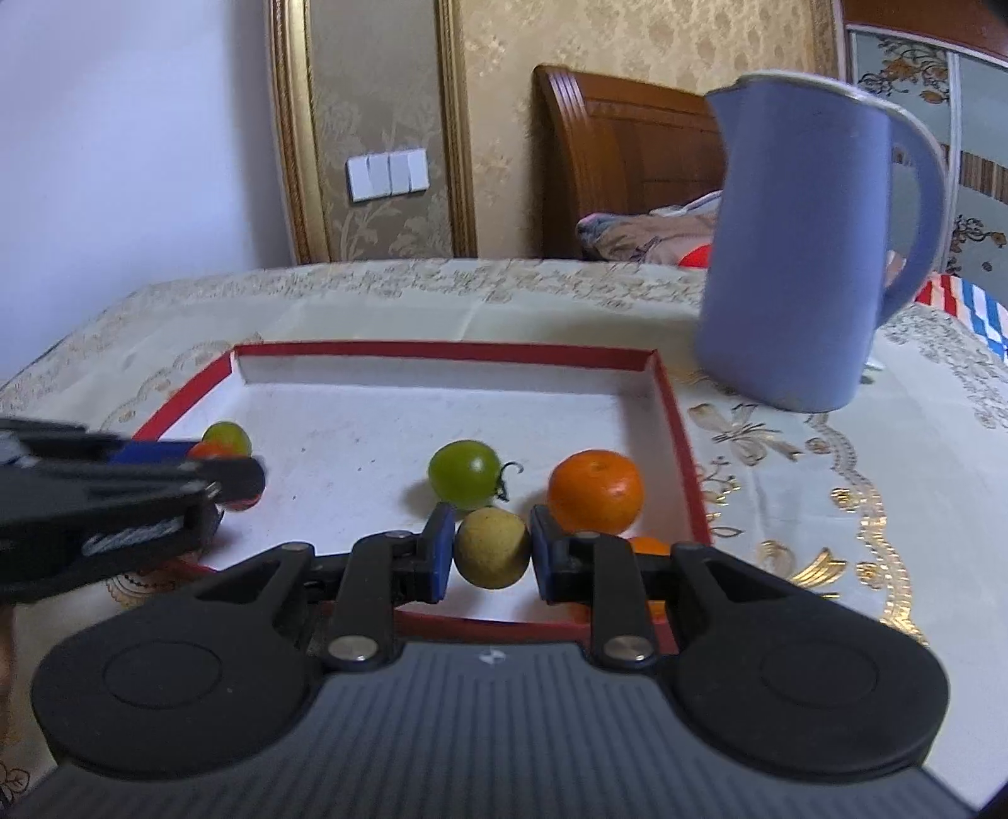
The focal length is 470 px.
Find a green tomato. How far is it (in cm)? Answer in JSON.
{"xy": [463, 470], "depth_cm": 21.7}
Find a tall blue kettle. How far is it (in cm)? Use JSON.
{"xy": [796, 294], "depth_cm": 26.0}
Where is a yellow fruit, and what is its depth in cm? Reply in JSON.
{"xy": [491, 541], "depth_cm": 12.6}
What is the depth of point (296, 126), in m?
0.742
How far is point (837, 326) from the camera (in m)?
0.256
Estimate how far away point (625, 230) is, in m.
1.008
